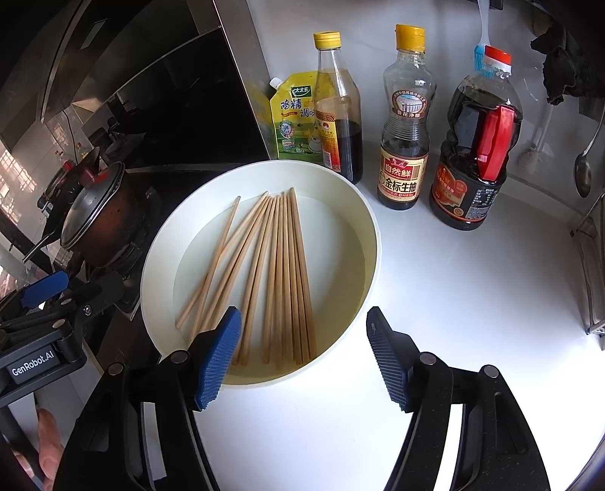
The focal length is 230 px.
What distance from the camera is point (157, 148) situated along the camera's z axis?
498 millimetres

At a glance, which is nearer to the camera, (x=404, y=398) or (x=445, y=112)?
(x=404, y=398)

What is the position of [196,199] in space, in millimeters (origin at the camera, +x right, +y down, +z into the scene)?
(-162, -87, 317)

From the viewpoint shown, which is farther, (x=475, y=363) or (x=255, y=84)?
(x=255, y=84)

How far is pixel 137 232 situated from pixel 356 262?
36.4 centimetres

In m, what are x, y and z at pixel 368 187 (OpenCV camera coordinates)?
(0.107, -0.117, 0.366)

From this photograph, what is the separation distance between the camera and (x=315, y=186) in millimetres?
313

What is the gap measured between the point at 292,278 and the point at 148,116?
536mm

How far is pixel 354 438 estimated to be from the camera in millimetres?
188

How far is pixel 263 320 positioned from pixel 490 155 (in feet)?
1.053

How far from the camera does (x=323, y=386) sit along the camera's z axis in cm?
22.7

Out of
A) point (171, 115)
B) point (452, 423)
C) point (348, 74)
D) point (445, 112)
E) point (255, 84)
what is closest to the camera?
point (452, 423)

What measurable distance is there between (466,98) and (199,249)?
405 millimetres

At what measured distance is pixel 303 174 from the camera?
309 mm

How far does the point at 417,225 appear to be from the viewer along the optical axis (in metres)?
0.311

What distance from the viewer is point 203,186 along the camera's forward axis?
31.3 cm

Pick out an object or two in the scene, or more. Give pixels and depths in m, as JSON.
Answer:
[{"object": "white tabletop", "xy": [473, 302], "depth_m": 0.236}]

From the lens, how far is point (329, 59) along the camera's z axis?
0.670 feet
